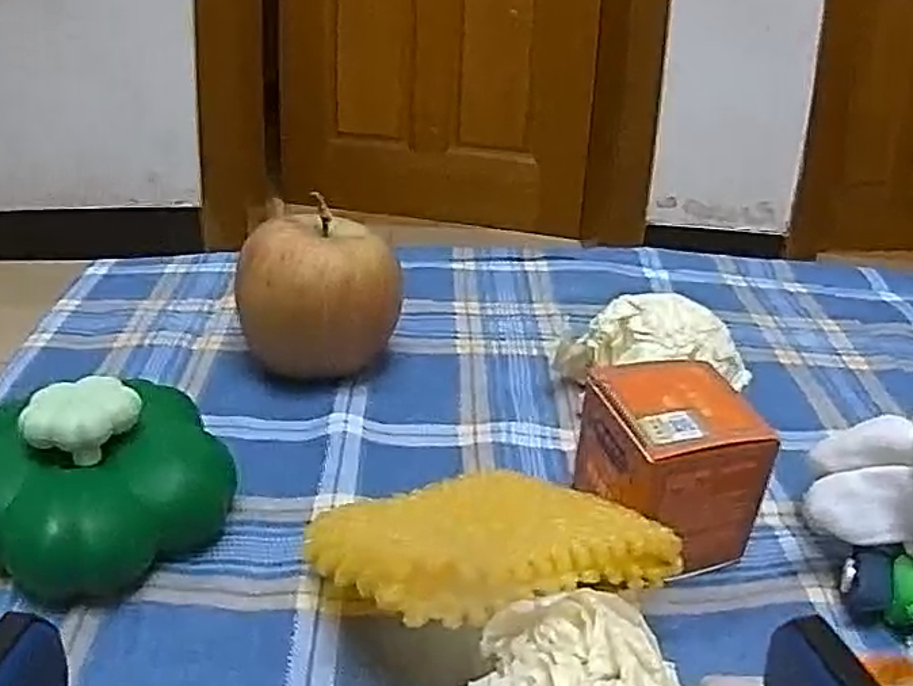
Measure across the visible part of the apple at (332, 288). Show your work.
Physical size ≈ 6.6 cm
Endpoints: (233, 288), (402, 288)
Apparent size = 402 − 233 = 169 px
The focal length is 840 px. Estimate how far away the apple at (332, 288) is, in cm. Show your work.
Depth = focal length × physical size ÷ apparent size = 840 × 6.6 ÷ 169 = 32.8 cm
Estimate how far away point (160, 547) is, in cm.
23.1
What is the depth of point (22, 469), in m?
0.23
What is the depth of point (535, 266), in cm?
43.0
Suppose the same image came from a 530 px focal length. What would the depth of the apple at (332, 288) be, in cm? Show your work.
Depth = focal length × physical size ÷ apparent size = 530 × 6.6 ÷ 169 = 20.7 cm
